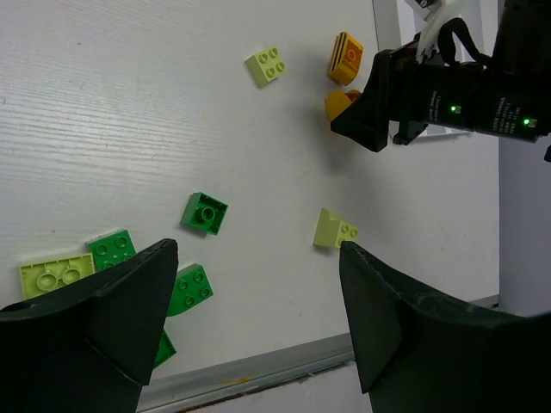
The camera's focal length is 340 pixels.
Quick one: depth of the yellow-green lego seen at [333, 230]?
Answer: 39.9 cm
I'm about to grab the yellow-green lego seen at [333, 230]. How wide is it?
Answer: 4.9 cm
